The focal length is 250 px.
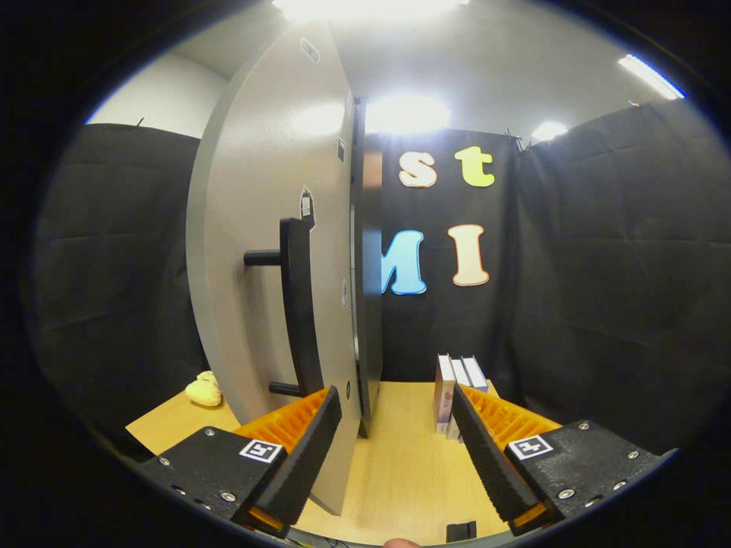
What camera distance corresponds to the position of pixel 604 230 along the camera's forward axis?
20.64 inches

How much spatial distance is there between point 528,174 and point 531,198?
0.511ft

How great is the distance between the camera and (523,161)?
0.953 m

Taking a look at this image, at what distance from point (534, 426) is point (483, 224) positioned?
1135mm

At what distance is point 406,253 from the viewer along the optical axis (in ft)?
3.633

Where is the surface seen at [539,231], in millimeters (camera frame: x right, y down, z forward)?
(741, -222, 875)

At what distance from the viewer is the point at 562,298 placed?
73.1cm

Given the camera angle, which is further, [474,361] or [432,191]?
[432,191]

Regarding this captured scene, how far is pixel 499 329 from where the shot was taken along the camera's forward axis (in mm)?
1031

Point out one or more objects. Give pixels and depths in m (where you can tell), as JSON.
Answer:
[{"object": "black vertical bar handle", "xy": [302, 304]}, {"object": "grey cabinet door", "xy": [263, 252]}, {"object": "yellow soft toy", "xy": [203, 390], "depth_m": 0.604}, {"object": "wooden table", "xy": [400, 457], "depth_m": 0.449}]

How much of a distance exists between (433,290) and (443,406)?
2.157 feet

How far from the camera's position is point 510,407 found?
0.304ft

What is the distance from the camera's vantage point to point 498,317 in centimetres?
103.2

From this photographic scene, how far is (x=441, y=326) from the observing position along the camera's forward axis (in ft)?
3.535

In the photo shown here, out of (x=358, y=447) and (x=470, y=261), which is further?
(x=470, y=261)

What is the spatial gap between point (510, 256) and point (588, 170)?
60.2 cm

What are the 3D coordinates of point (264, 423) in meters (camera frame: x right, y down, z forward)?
(-0.053, 0.081, 0.093)

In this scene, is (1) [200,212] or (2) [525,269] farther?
(2) [525,269]
